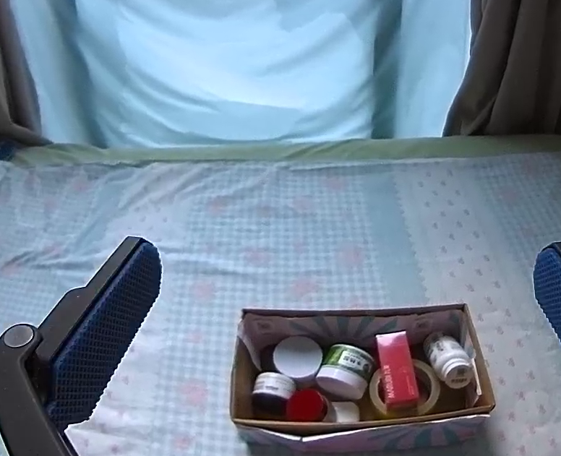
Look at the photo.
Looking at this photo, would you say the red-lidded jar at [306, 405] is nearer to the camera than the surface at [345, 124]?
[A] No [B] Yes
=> B
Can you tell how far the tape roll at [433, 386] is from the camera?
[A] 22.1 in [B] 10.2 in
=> A
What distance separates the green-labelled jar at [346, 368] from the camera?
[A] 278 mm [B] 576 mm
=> B
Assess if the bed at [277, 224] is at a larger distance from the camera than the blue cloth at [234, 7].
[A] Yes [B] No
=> B
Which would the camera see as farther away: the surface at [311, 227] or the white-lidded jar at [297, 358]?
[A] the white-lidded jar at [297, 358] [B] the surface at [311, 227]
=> B
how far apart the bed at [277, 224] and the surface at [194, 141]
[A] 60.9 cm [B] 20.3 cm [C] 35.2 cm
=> A
